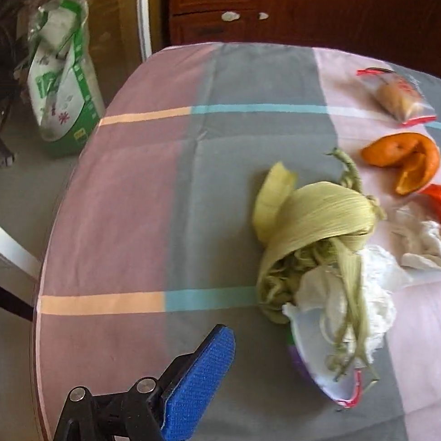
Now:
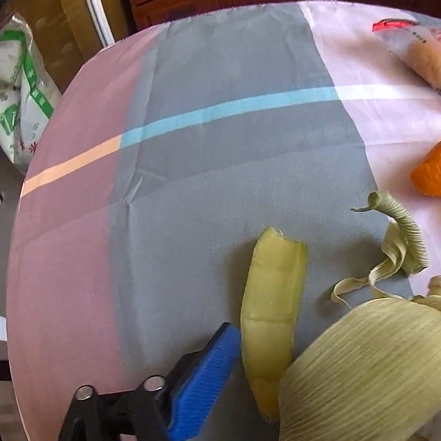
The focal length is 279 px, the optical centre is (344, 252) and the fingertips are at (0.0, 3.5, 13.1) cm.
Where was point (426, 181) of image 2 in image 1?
[369, 156]
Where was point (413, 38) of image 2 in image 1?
[381, 81]
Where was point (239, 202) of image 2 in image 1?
[263, 152]
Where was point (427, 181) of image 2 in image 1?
[369, 155]
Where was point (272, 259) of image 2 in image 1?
[278, 176]
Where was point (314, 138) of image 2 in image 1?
[309, 129]
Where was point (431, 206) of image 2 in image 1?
[373, 172]
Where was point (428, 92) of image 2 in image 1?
[386, 116]
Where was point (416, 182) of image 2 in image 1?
[363, 156]
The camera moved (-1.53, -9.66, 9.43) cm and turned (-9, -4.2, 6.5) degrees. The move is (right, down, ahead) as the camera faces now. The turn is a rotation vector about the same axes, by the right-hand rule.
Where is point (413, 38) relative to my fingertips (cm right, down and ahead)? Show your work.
In image 1: (381, 81)
Lens distortion: too large to triangulate
Depth ≈ 16.8 cm
Right of the camera ≈ 5.4 cm
Down from the camera ≈ -16.9 cm
From the fingertips = (right, down, depth) − fingertips = (5.4, -16.9, 16.8) − (0.0, 3.5, 13.1) = (5.4, -20.4, 3.7) cm
If I closed now, would that point be between the fingertips? no
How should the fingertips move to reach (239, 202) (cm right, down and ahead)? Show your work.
In image 1: (263, 152)
Lens distortion: too large to triangulate
Depth ≈ 13.6 cm
Right of the camera ≈ -5.4 cm
Down from the camera ≈ -2.6 cm
From the fingertips = (right, down, depth) − fingertips = (-5.4, -2.6, 13.6) − (0.0, 3.5, 13.1) = (-5.4, -6.1, 0.5) cm
If I closed now, would that point be between the fingertips? no
